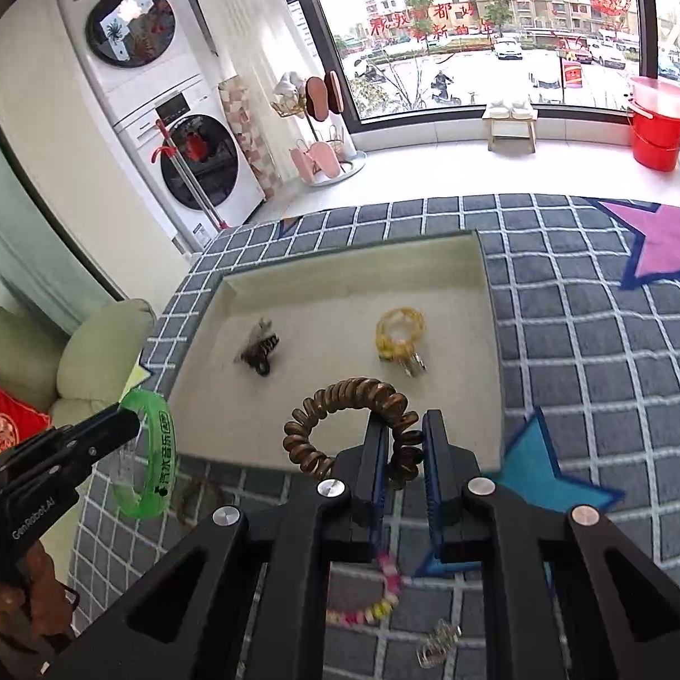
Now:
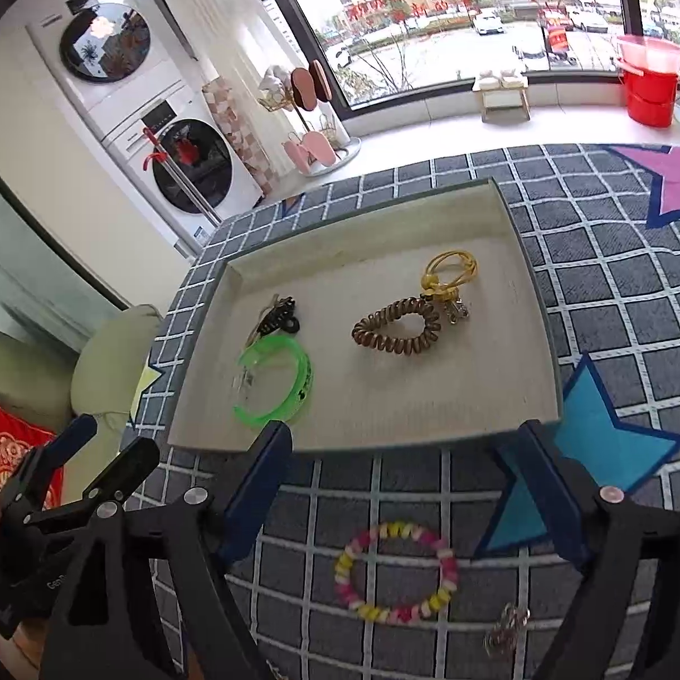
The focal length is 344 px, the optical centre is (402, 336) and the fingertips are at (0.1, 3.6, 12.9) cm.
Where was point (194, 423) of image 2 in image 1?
[179, 429]
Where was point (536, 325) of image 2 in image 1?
[493, 377]
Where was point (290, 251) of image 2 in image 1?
[282, 275]
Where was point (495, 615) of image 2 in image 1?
[430, 628]
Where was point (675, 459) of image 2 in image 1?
[610, 511]
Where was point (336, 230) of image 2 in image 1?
[327, 262]
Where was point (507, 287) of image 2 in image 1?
[474, 336]
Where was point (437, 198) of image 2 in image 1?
[421, 244]
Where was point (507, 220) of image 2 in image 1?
[483, 273]
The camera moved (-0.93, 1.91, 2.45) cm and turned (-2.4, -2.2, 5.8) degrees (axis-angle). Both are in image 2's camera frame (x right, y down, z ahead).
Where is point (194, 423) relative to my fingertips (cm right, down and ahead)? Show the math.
In image 1: (179, 429)
Lens distortion: too large to triangulate
Depth by eye ≈ 25.6 cm
Right of the camera ≈ -18.3 cm
Down from the camera ≈ 7.8 cm
From the fingertips = (right, down, depth) - fingertips = (-18.3, 7.8, 25.6) - (0.1, 3.6, 12.9) = (-18.4, 4.2, 12.7) cm
Between the fingers? no
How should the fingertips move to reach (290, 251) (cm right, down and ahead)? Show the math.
In image 1: (282, 275)
Lens distortion: too large to triangulate
Depth by eye ≈ 31.9 cm
Right of the camera ≈ -11.0 cm
Down from the camera ≈ -8.4 cm
From the fingertips = (right, down, depth) - fingertips = (-11.0, -8.4, 31.9) - (0.1, 3.6, 12.9) = (-11.1, -12.0, 19.0) cm
Between the fingers? no
